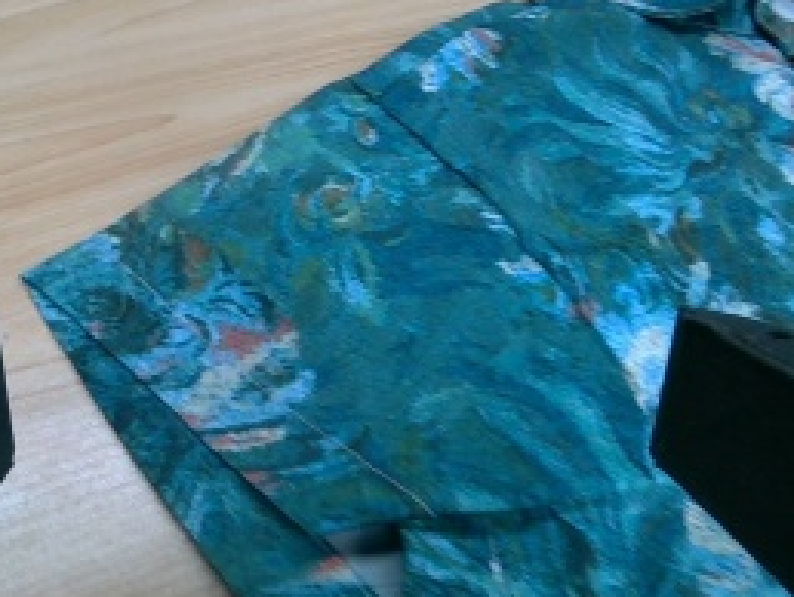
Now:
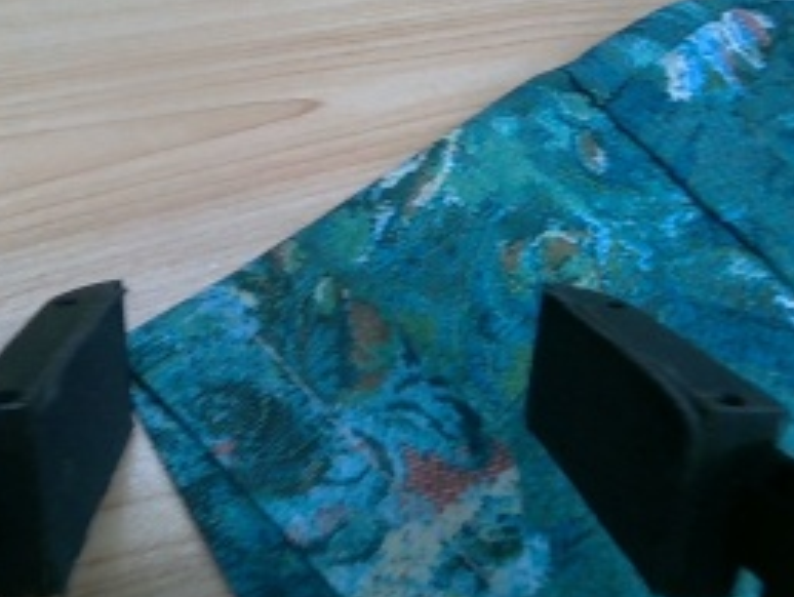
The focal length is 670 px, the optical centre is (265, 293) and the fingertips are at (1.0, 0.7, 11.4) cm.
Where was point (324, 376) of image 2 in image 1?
[165, 282]
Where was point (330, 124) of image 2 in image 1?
[182, 130]
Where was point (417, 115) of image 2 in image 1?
[246, 118]
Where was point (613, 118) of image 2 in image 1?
[384, 108]
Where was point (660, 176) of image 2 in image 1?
[413, 144]
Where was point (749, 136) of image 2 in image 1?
[480, 113]
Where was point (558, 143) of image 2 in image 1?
[338, 126]
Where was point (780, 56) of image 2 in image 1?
[510, 58]
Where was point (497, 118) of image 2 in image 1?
[294, 114]
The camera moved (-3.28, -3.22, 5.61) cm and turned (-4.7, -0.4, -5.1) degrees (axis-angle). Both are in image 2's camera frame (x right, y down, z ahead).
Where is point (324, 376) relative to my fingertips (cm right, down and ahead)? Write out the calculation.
In image 1: (165, 282)
Lens distortion: small
With the camera's turn undone = (165, 282) rotated by (4.7, 0.4, 5.1) degrees = (173, 218)
Shift in y = 218 − 376 = -158 px
Pixels from centre = 218 − 293 = -75 px
Depth = (focal length × move down − pixels from centre × move ahead) ÷ shift = (670 × (-3.22) − (-75) × 5.61) ÷ (-158) = (-2157.4 − (-420.75)) ÷ (-158) = -1736.65 ÷ (-158) = 11.0 cm
Right of the camera = (x − centre x) × depth ÷ focal length = (324 − 265) × 11.0 ÷ 670 = 1.0 cm
Down from the camera = (y − centre y) × depth ÷ focal length = (376 − 293) × 11.0 ÷ 670 = 1.4 cm
From the fingertips = (right, down, depth) − fingertips = (1.0, 1.4, 11.0) − (1.0, 0.7, 11.4) = (0.0, 0.7, -0.4) cm
Between the fingers? yes
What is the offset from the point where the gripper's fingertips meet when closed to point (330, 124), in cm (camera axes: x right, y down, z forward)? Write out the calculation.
In image 1: (182, 130)
Lens distortion: small
With the camera's turn undone = (182, 130) rotated by (4.7, 0.4, 5.1) degrees = (202, 64)
Shift in x = 202 − 330 = -128 px
Pixels from centre = 202 − 265 = -63 px
Depth = (focal length × move right − pixels from centre × move ahead) ÷ shift = (670 × (-3.28) − (-63) × 5.61) ÷ (-128) = (-2197.6 − (-353.43)) ÷ (-128) = -1844.17 ÷ (-128) = 14.4 cm
Right of the camera = (x − centre x) × depth ÷ focal length = (330 − 265) × 14.4 ÷ 670 = 1.4 cm
Down from the camera = (y − centre y) × depth ÷ focal length = (124 − 293) × 14.4 ÷ 670 = -3.6 cm
From the fingertips = (right, down, depth) − fingertips = (1.4, -3.6, 14.4) − (1.0, 0.7, 11.4) = (0.4, -4.3, 3.0) cm
Between the fingers? no
